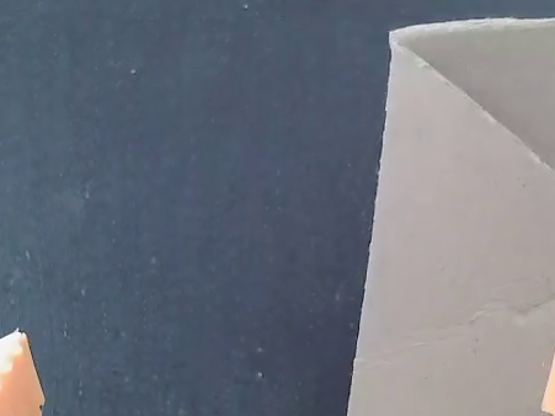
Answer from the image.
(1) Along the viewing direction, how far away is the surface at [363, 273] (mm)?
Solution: Close to 295 mm.
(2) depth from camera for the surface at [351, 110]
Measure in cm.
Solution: Somewhere near 32.5 cm.
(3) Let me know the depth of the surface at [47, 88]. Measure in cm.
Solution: 29.6 cm.
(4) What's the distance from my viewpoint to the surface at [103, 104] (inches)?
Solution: Estimated at 11.8 in.
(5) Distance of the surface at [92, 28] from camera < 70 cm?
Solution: yes
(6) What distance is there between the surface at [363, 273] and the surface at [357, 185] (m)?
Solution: The distance is about 0.042 m.
